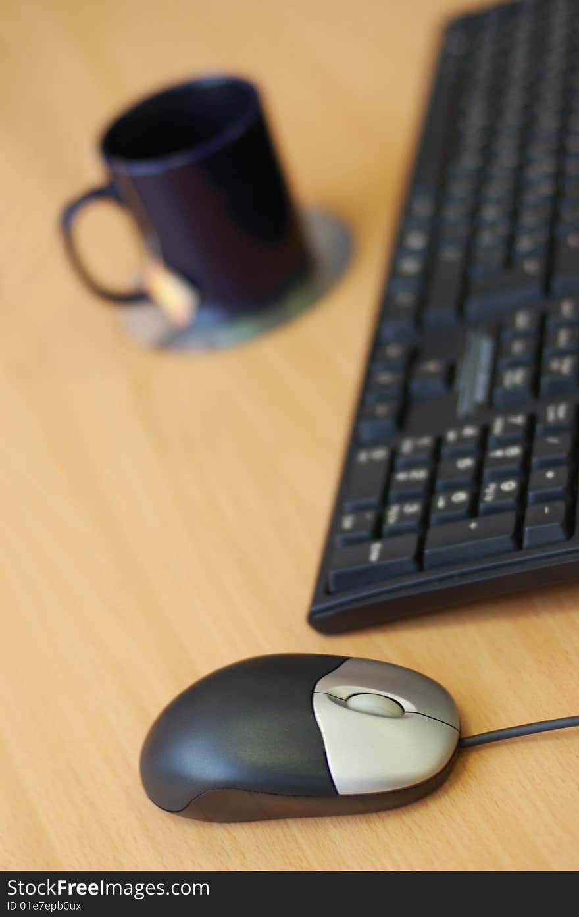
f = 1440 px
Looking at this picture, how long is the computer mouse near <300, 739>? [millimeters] roughly 108 millimeters
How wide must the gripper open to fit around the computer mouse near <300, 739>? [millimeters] roughly 53 millimeters
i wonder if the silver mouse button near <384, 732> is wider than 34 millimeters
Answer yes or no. yes
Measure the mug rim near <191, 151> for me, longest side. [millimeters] roughly 75 millimeters
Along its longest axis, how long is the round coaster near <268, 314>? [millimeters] roughly 112 millimeters
